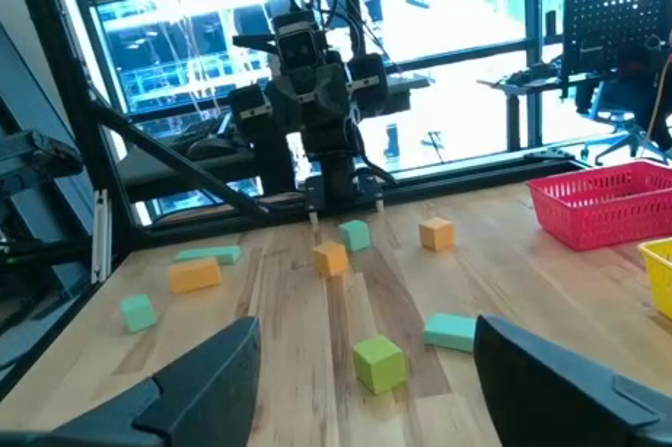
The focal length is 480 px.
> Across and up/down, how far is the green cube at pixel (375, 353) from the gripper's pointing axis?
25 mm to the right and 143 mm down
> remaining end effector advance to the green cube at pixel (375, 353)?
220 mm
